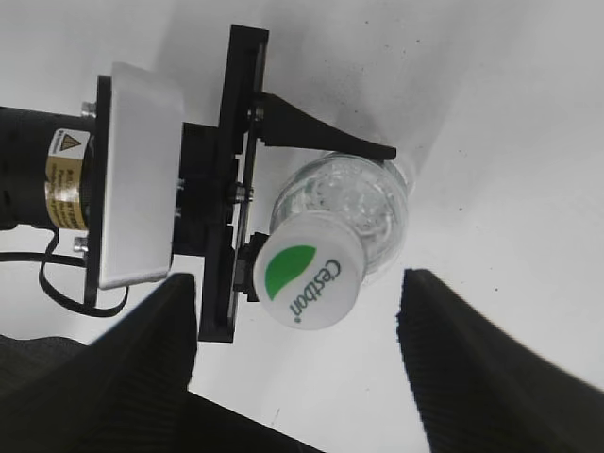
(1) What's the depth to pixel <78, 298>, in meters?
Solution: 0.369
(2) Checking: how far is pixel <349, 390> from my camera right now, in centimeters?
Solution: 33.3
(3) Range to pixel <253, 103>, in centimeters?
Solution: 21.7
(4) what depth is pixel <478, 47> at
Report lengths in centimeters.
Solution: 27.0
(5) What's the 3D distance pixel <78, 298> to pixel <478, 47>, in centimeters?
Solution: 33.8
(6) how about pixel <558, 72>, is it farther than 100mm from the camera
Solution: yep
